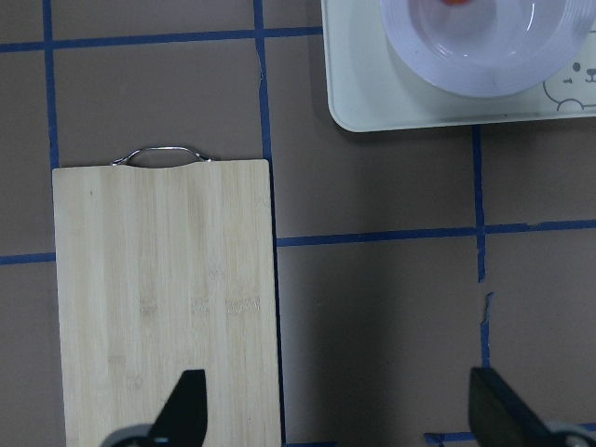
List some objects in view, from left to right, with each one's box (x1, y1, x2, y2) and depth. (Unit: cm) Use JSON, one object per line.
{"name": "wooden cutting board", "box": [53, 160, 280, 447], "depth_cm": 47.7}
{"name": "white plastic tray", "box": [322, 0, 596, 132], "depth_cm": 48.9}
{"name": "white bowl", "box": [380, 0, 596, 98], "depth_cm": 49.1}

